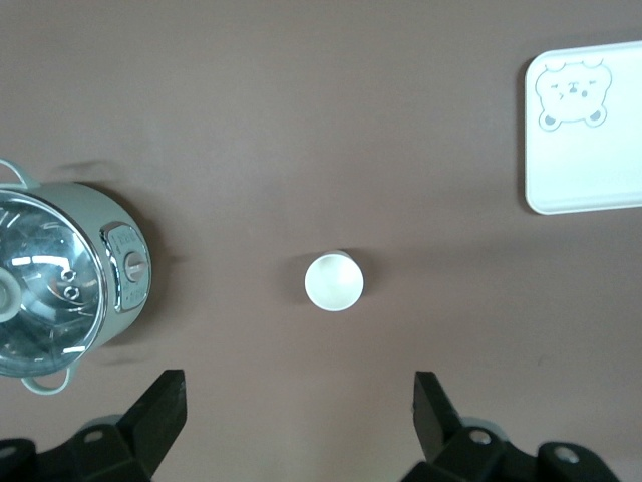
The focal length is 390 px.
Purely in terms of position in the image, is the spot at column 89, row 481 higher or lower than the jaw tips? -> lower
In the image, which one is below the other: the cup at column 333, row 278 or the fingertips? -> the fingertips
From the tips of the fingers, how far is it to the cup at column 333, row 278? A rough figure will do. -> around 14 in
